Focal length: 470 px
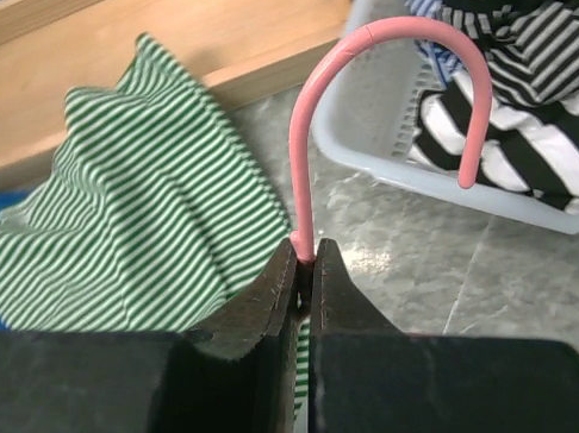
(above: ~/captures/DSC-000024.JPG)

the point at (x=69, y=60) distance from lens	61.1 cm.
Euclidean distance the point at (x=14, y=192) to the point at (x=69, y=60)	18.1 cm.
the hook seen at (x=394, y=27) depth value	9.4 cm.
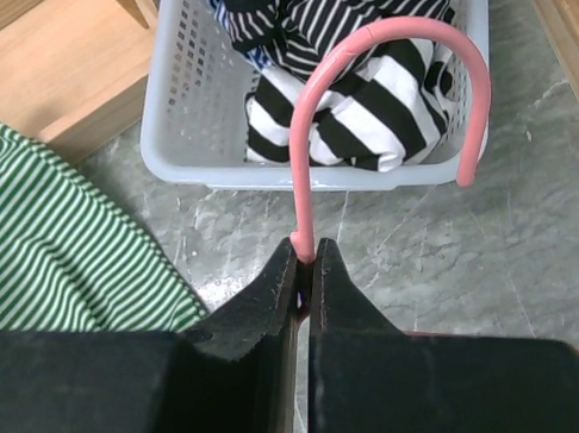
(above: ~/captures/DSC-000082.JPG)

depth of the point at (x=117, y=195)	50.2 cm.
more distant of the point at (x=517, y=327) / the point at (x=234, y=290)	The point at (x=234, y=290).
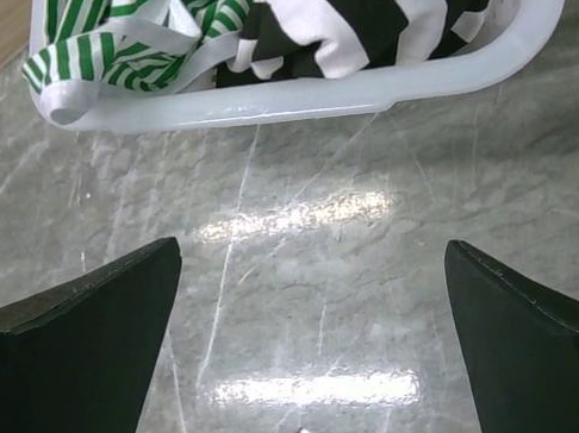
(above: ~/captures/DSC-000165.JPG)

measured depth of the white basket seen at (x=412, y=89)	17.1 cm.
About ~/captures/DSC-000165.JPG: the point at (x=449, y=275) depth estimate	14.4 cm.
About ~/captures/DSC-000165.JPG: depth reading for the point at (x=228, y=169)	33.0 cm.
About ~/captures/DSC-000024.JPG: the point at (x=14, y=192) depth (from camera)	57.3 cm.
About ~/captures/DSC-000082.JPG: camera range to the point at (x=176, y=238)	47.3 cm.
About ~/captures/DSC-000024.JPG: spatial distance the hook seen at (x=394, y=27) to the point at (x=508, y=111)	27.1 cm.
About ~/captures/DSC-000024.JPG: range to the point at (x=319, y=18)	50.5 cm.
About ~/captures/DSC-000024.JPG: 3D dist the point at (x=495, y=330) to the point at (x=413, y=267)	8.5 cm.
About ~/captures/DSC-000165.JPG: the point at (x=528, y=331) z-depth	8.6 cm.
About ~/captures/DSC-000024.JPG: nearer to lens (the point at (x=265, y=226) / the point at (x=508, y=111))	The point at (x=508, y=111).
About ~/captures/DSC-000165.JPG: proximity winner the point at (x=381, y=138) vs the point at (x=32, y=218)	The point at (x=381, y=138).
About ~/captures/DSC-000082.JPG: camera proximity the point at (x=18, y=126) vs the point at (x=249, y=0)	The point at (x=249, y=0).
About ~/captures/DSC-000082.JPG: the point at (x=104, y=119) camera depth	48.5 cm.
